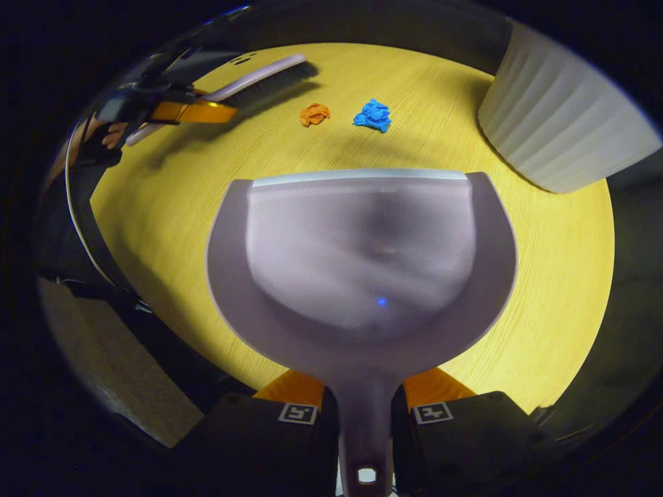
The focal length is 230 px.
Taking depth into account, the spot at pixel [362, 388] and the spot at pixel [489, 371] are 6.6 inches apart.
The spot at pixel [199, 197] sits 9.5 inches from the camera.
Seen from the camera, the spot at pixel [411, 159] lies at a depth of 8.1 inches.
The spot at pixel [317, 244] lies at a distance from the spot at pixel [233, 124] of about 10.8 inches.
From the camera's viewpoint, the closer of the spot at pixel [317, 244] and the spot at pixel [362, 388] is the spot at pixel [362, 388].
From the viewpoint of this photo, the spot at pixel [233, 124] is 10.4 inches away.
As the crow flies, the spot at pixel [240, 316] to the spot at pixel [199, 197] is 8.0 inches.
